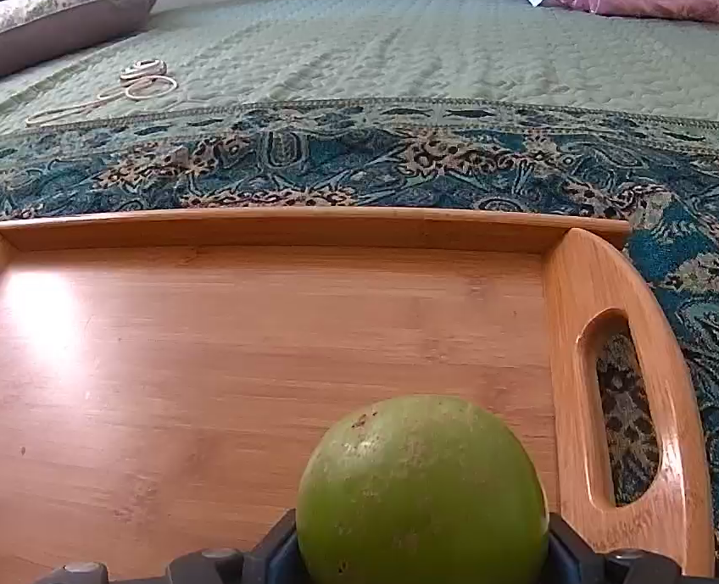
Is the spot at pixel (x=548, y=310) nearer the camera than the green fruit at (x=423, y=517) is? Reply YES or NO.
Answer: NO
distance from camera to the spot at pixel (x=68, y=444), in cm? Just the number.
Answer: 21.0
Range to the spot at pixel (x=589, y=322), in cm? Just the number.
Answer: 22.0
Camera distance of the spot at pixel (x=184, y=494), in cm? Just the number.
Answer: 18.7
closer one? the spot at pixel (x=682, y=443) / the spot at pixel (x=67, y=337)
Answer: spot at pixel (x=682, y=443)
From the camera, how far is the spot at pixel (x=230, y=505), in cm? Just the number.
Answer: 18.2
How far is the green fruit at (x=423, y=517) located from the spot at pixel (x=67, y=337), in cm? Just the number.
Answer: 22.1
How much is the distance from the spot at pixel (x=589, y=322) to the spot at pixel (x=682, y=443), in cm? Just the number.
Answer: 7.8
